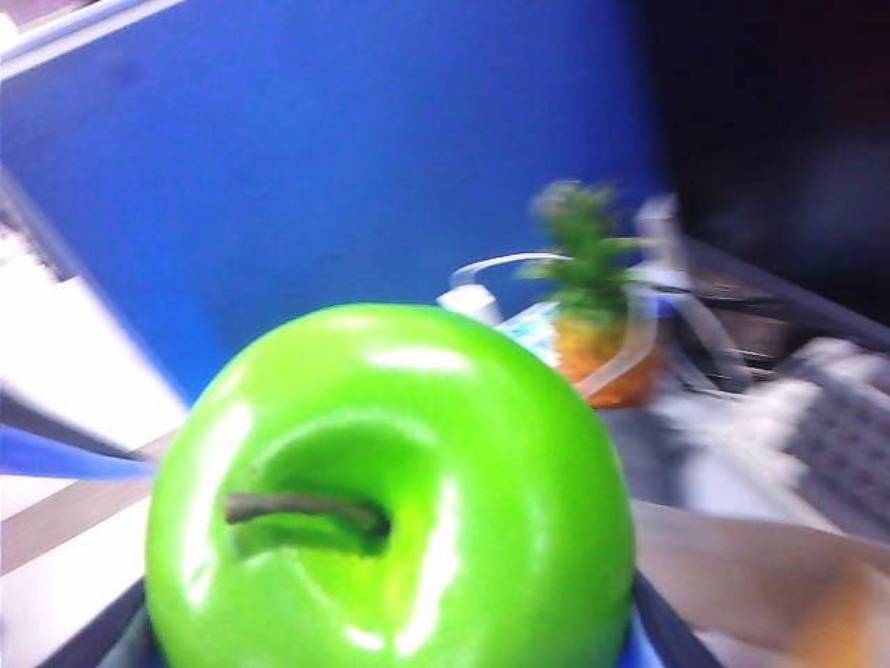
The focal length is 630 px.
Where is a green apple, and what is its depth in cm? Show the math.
Position in the image: (395, 487)
Endpoints: (153, 485), (622, 485)
Apparent size = 622 - 153 = 469 px
True size ≈ 7.0 cm
Distance from the camera = focal length · true size / apparent size = 630 · 7.0 / 469 = 9.4 cm
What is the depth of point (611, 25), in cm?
64.3
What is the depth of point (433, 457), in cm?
8.6
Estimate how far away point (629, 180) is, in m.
0.728
